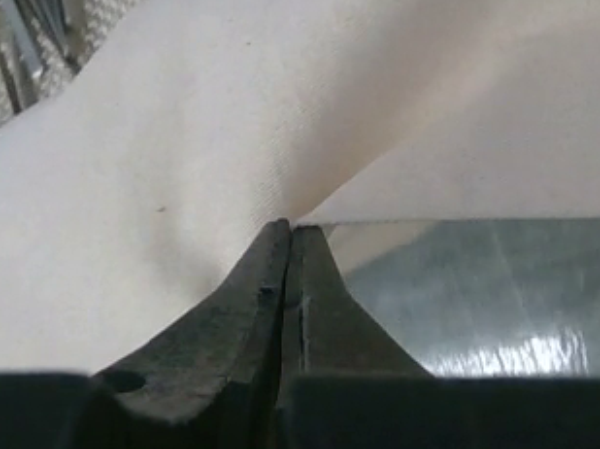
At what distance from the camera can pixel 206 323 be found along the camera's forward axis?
0.095 metres

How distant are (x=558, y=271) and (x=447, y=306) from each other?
1.92 inches

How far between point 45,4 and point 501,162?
26.8 cm

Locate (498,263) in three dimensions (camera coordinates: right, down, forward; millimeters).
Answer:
(80, 15, 310)

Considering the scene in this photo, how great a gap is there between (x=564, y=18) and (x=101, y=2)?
0.794 ft

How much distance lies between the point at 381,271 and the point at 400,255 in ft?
0.038

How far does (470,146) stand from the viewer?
9.42 inches

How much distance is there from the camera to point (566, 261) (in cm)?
29.7

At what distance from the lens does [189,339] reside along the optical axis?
8.9cm

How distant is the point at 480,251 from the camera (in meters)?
0.313

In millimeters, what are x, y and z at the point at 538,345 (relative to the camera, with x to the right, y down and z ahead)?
(95, 47, 306)

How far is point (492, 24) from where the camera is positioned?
9.04 inches

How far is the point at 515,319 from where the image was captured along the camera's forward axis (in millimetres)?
310

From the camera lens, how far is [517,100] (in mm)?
239

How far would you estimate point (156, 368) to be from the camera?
0.080 meters

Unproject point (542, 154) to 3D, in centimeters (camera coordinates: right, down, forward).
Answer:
(7.8, -2.3, 24.3)

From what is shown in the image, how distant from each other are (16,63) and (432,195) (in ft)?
0.908
